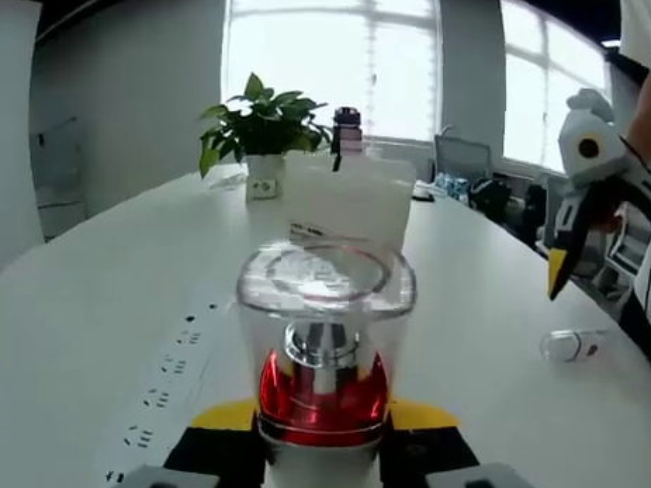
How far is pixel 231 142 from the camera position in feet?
2.615

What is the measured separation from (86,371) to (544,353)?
1.584ft

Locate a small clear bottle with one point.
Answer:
[574,346]

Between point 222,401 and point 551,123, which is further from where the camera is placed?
point 551,123

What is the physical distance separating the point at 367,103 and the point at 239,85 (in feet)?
3.298

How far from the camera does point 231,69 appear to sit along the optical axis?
196.9 cm

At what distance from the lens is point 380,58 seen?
1.994 m

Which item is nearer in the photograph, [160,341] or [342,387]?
[342,387]

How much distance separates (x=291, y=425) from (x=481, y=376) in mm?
239

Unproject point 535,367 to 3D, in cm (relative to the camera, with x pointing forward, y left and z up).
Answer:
(23.3, -22.0, -12.3)

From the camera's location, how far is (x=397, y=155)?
7.258 feet

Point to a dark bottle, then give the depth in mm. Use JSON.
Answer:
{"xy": [345, 128], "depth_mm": 778}

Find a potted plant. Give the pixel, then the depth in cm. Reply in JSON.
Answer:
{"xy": [262, 128], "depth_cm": 77.5}

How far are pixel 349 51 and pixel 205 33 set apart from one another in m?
1.151

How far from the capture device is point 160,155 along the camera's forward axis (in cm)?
209.6

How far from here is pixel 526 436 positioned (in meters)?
0.161

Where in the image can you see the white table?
(37, 331)

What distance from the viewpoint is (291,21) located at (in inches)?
73.15

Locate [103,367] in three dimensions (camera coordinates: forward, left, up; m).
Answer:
(0.213, 0.219, -0.118)

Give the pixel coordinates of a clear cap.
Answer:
[324,331]

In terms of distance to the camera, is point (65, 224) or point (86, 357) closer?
point (86, 357)

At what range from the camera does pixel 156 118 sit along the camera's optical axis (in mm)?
1986
